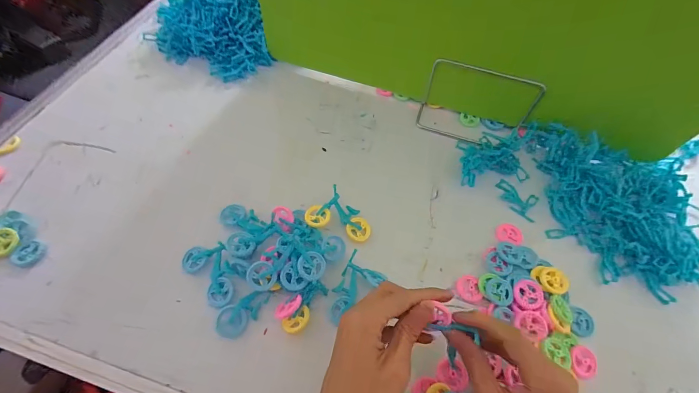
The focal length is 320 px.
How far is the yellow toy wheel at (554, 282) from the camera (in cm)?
35.4
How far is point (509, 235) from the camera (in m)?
0.392
